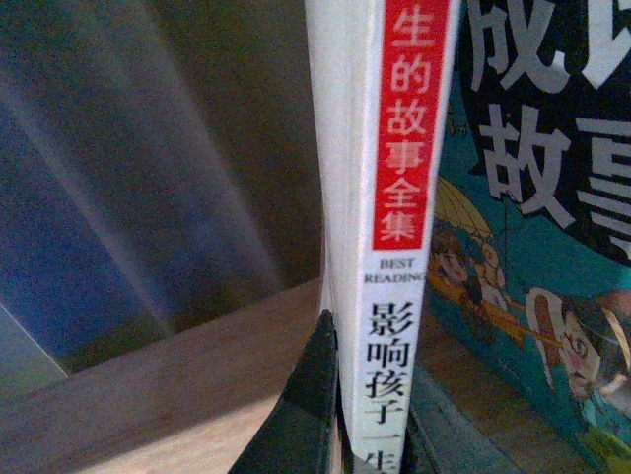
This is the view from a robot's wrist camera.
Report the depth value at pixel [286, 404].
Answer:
2.7in.
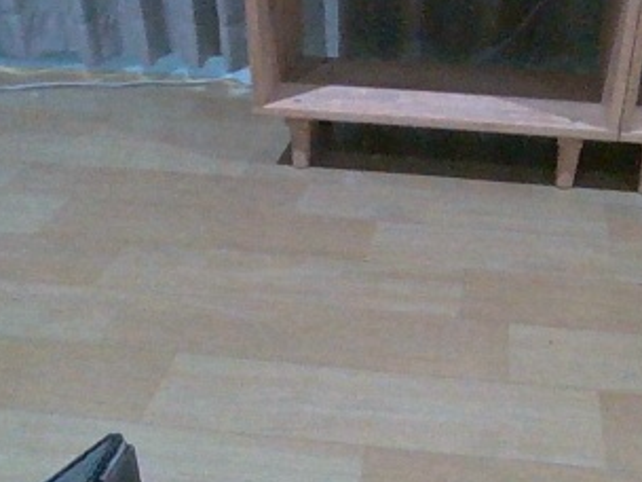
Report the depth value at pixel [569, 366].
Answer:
37.5in.
